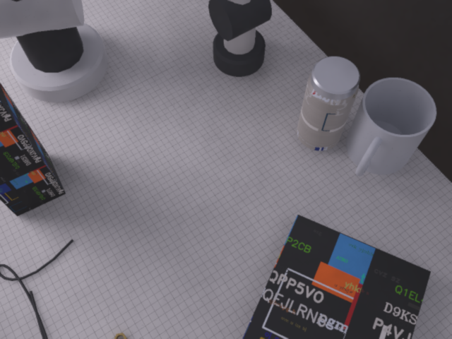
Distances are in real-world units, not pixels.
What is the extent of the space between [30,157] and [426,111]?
480 millimetres

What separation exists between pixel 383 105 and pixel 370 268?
22.5 cm

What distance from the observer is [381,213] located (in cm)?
62.0

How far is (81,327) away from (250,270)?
0.208 metres

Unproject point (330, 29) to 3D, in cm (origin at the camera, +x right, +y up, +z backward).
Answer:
(20.7, 27.9, -95.4)

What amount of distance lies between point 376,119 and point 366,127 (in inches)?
4.13

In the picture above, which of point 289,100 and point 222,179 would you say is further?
point 289,100

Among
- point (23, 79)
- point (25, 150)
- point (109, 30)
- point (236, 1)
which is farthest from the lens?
point (109, 30)

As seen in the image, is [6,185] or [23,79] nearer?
[6,185]

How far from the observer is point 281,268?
56.4 centimetres

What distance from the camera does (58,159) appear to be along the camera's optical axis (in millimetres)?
661

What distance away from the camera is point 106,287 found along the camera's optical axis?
0.578m

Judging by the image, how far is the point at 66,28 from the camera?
643 millimetres

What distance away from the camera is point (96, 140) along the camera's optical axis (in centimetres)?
67.5

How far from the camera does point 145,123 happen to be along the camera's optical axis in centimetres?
68.8

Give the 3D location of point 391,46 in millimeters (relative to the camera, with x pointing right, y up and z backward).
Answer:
(285, 211, -826)

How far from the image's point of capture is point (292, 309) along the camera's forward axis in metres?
0.541
